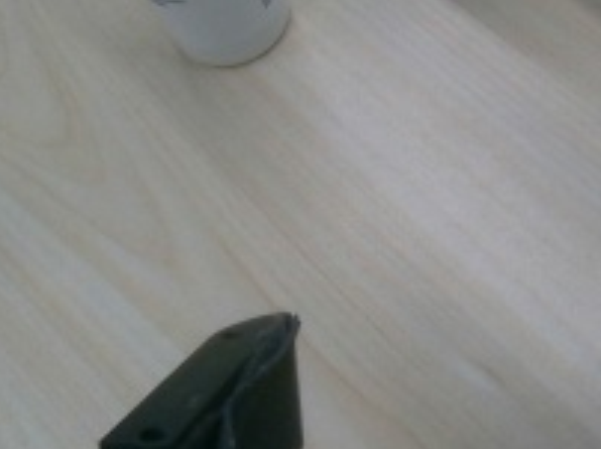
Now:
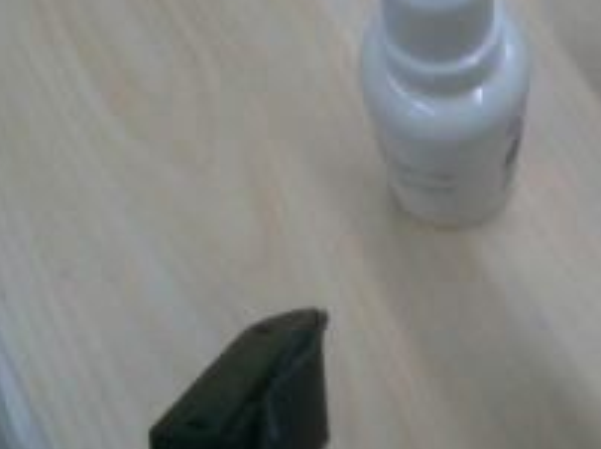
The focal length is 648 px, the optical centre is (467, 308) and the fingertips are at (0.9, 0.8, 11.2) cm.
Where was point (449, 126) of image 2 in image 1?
out of view
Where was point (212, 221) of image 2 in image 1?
[14, 115]
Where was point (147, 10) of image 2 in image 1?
out of view
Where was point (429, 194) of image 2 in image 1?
[184, 4]
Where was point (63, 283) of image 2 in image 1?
out of view
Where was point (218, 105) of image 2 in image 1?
[7, 20]
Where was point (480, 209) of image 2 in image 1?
[256, 35]
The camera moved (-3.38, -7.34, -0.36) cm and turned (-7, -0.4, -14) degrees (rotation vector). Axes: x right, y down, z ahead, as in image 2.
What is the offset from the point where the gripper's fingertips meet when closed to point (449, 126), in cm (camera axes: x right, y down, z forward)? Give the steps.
Match in image 1: out of view, so can't triangulate
Estimated depth ≈ 11.1 cm
Right of the camera = (x - centre x) · depth / focal length = (449 - 467) · 11.1 / 648 = -0.3 cm
Down from the camera = (y - centre y) · depth / focal length = (126 - 308) · 11.1 / 648 = -3.1 cm
Offset = (right, down, depth) - fingertips = (-0.3, -3.1, 11.1) - (0.9, 0.8, 11.2) = (-1.2, -3.9, -0.1) cm
Is that point where the fingertips would close? no
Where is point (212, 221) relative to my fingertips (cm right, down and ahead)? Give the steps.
Match in image 1: (14, 115)
Lens distortion: small
Without the rotation = (14, 115) rotated by (7, 0.4, 14) degrees = (68, -84)
Parallax in y = -84 - 221 = -305 px
Pixels from centre = -84 - 308 = -392 px
Depth = (focal length · move down - pixels from centre · move ahead) / parallax = (648 · (-7.34) - (-392) · (-0.36)) / (-305) = (-4756.32 - 141.12) / (-305) = -4897.44 / (-305) = 16.1 cm
Right of the camera = (x - centre x) · depth / focal length = (212 - 467) · 16.1 / 648 = -6.3 cm
Down from the camera = (y - centre y) · depth / focal length = (221 - 308) · 16.1 / 648 = -2.2 cm
Offset = (right, down, depth) - fingertips = (-6.3, -2.2, 16.1) - (0.9, 0.8, 11.2) = (-7.2, -3.0, 4.9) cm
Is that point where the fingertips would close? no
